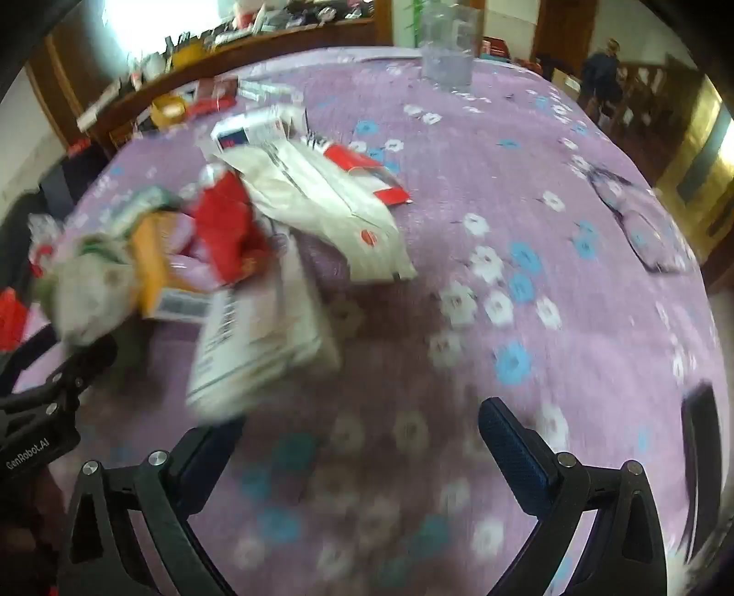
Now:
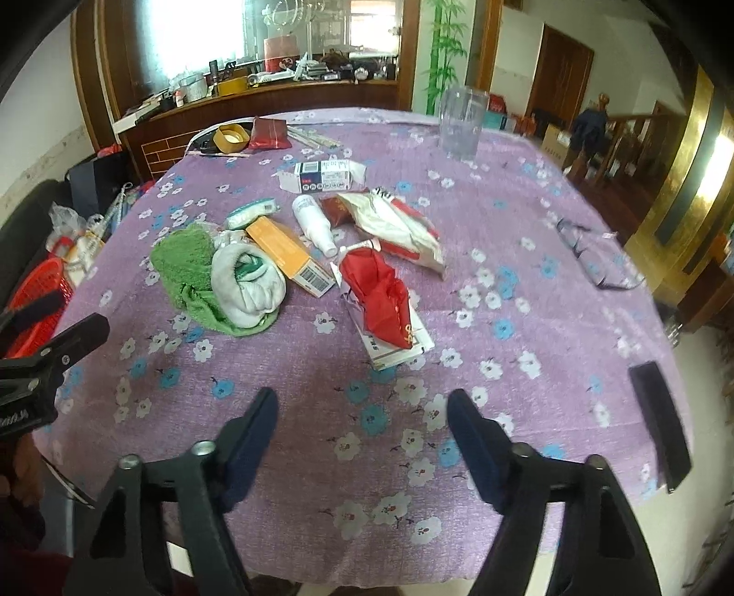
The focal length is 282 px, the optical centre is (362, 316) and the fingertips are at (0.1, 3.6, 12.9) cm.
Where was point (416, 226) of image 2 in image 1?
[354, 190]
